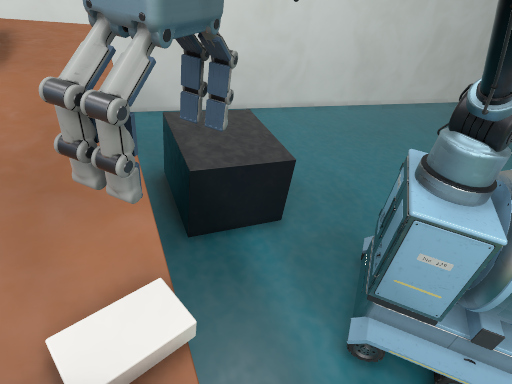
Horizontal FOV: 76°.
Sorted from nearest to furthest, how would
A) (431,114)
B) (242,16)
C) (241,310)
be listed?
(241,310) < (242,16) < (431,114)

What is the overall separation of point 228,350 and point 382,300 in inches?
20.64

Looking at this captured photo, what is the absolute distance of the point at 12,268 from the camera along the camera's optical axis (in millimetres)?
322

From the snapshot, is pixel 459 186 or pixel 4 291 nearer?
pixel 4 291

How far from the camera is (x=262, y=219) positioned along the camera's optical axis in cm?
159.2

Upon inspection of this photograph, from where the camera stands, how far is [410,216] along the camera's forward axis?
0.83m

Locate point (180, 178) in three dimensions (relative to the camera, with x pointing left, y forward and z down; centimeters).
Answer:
(33.5, 144.0, -6.0)

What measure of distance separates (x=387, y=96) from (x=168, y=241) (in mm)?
2854

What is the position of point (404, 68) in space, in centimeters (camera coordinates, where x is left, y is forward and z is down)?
(-146.8, 321.2, -122.1)

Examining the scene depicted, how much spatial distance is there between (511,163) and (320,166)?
1.72 metres

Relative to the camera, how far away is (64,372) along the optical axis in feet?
0.77

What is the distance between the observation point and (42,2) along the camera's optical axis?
1841 millimetres

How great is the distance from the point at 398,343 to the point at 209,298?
0.66m

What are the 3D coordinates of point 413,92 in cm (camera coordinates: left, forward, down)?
(-167.9, 346.3, -106.1)

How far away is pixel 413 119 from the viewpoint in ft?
10.35

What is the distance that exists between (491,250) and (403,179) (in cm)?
33.0

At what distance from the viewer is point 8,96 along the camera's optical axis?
24.35 inches

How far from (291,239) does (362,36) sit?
2.14 meters

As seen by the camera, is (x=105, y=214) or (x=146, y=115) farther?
(x=146, y=115)

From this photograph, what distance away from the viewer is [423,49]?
316.5cm

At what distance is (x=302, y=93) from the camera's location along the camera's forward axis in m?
2.91

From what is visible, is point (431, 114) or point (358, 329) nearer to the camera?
point (358, 329)

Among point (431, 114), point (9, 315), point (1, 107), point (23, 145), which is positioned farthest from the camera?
point (431, 114)
